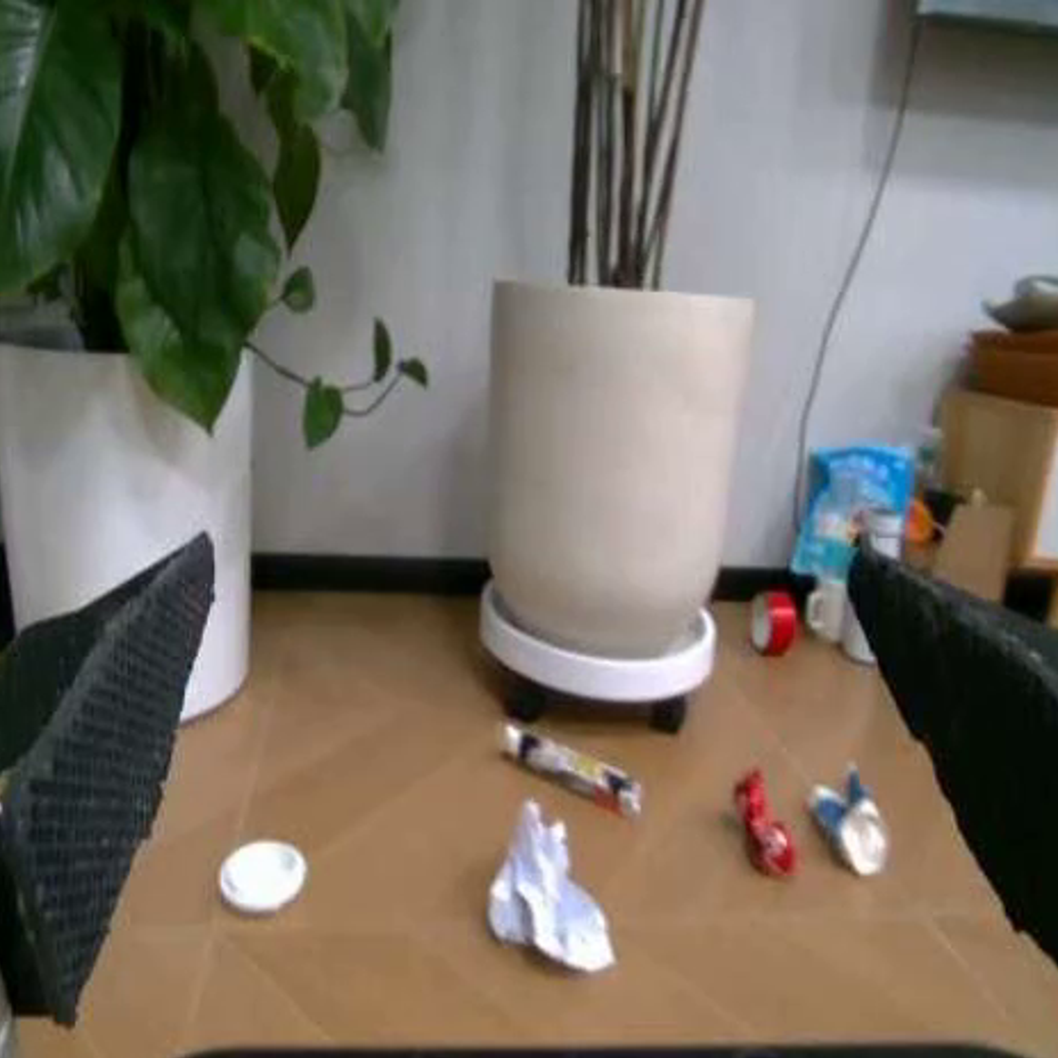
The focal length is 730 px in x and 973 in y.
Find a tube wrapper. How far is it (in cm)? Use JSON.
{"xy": [571, 769], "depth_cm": 101.5}
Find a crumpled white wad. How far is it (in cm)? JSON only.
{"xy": [546, 892], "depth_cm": 78.6}
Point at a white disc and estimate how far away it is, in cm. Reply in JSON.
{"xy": [263, 879], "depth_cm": 82.3}
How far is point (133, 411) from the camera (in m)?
0.981
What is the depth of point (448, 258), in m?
1.498
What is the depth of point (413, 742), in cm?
111.0
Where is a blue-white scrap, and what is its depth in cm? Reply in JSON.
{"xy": [851, 822], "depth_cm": 91.1}
